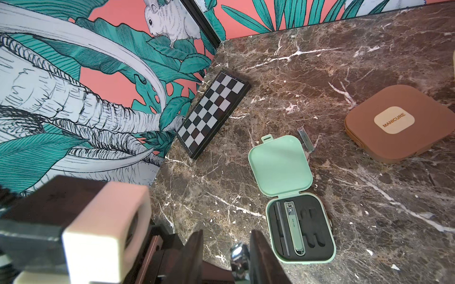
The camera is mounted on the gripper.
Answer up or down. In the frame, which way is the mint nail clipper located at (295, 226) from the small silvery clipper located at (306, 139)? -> down
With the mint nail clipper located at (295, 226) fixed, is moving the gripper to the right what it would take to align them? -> yes
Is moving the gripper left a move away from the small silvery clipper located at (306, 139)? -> yes
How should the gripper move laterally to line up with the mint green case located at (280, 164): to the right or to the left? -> right
